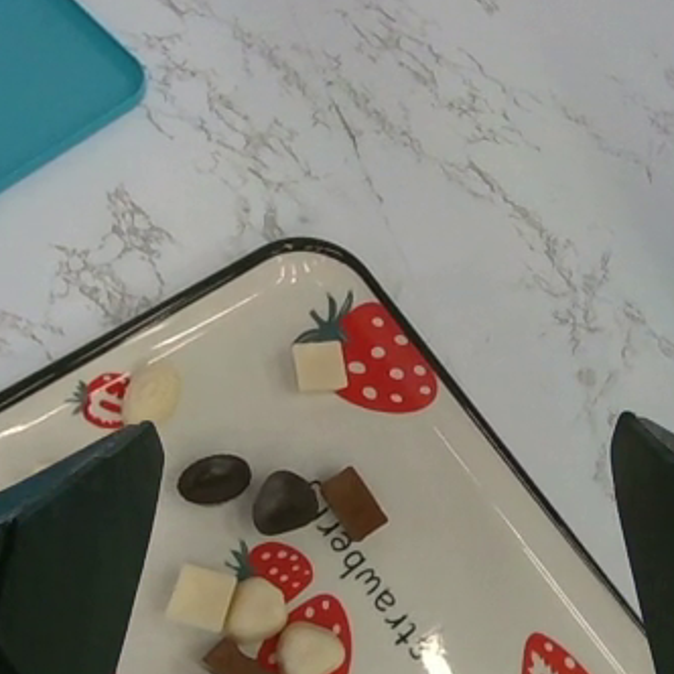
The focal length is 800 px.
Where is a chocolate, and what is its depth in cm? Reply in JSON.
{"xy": [350, 500], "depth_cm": 41.4}
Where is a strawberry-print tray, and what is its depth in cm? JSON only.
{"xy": [498, 672], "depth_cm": 41.4}
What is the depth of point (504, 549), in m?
0.439
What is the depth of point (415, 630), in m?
0.412
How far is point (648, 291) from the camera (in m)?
0.533
